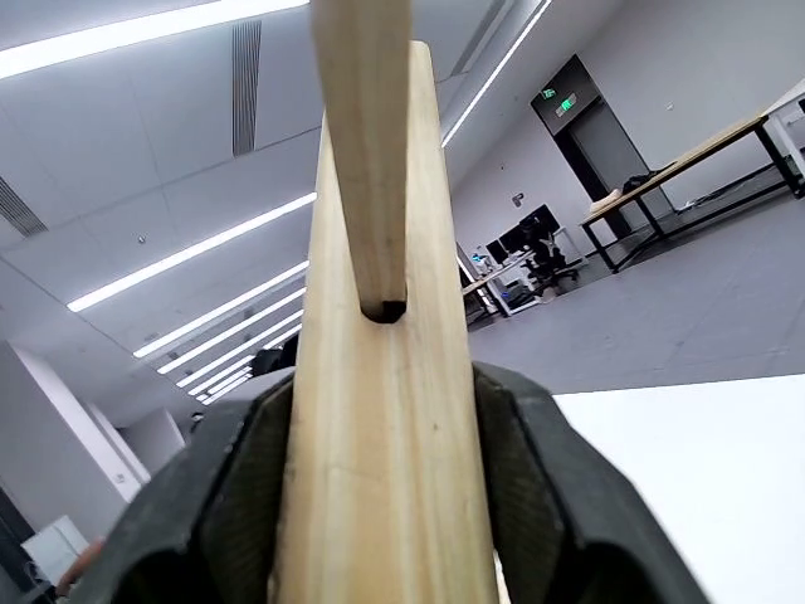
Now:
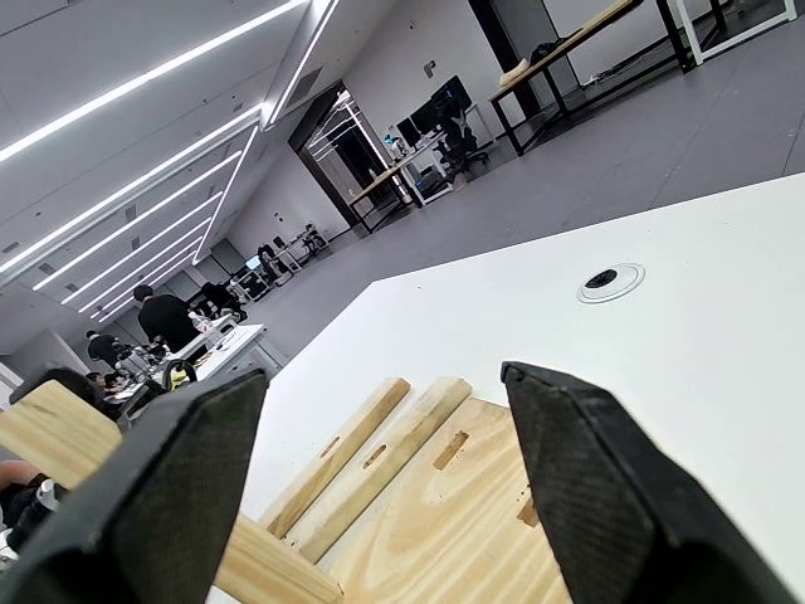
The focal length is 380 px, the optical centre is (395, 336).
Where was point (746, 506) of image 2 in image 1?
out of view
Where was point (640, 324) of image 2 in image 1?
out of view
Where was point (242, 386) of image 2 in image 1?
on the gripper
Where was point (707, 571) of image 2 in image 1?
on the gripper
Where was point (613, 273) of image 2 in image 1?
out of view
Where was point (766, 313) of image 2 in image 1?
out of view
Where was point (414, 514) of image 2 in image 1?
out of view
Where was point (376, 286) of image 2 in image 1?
hidden
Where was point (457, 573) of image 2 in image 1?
out of view
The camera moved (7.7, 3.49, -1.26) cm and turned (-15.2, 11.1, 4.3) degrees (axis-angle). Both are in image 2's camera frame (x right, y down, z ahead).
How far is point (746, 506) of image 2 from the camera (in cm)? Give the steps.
In image 1: out of view, so can't triangulate
Depth ≈ 16.6 cm
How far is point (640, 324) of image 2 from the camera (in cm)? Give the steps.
In image 1: out of view, so can't triangulate
Depth ≈ 29.1 cm
